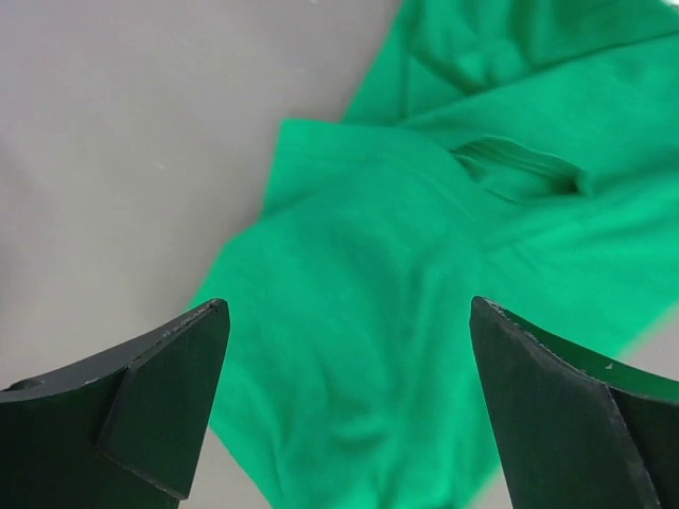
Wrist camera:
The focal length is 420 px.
[request] Work out whether the surface at (412, 424) or the surface at (550, 382) is the more distant one.
[reply] the surface at (412, 424)
[request] Between the surface at (428, 284) and the surface at (550, 382), what's the distance?
[reply] approx. 13.8 cm
[request] What's the range from the camera to the surface at (427, 260)?
[reply] approx. 22.4 cm
[request] Is it the case that the surface at (428, 284) is closer to the camera than the surface at (91, 99)? (Y/N)
[reply] Y
[request] Can you estimate how far the surface at (534, 450) is from the surface at (427, 260)?
[reply] approx. 13.5 cm
